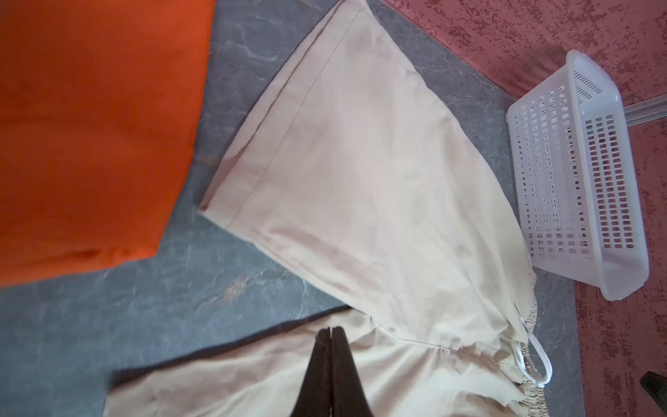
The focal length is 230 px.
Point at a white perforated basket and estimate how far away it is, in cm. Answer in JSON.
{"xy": [580, 210], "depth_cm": 33.5}
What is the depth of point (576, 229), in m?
0.341
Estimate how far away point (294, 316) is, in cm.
21.1
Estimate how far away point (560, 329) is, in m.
0.470
